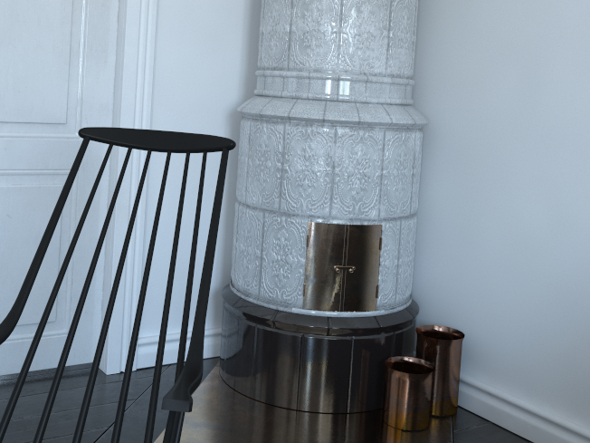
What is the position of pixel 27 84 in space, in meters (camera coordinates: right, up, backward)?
(-0.96, 0.49, -2.78)

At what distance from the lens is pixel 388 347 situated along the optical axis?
116 inches

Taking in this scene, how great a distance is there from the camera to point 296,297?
287 centimetres

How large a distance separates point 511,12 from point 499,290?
3.22 ft

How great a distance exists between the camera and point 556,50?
104 inches

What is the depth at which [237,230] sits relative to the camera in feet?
10.1

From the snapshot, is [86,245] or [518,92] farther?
[86,245]

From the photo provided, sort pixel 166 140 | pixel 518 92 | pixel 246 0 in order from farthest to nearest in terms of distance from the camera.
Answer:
pixel 246 0 → pixel 518 92 → pixel 166 140

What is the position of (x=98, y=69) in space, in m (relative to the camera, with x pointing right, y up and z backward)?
(-0.74, 0.57, -2.92)

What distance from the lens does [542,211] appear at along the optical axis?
2728mm

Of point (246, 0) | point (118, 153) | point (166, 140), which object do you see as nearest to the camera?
point (166, 140)

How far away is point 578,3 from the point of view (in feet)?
8.37

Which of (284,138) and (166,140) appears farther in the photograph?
(284,138)

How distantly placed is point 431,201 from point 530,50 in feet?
2.36

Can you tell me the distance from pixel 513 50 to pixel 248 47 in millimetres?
1063

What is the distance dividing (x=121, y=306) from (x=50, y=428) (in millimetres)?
587

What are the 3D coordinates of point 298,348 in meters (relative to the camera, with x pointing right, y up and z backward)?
(0.01, -0.44, -2.86)

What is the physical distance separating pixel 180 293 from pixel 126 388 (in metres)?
1.52

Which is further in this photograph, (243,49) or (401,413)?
(243,49)

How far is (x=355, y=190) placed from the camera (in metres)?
2.80

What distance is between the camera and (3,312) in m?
2.89

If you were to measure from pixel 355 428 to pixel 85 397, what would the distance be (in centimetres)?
128

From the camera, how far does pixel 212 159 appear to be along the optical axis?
3219 millimetres
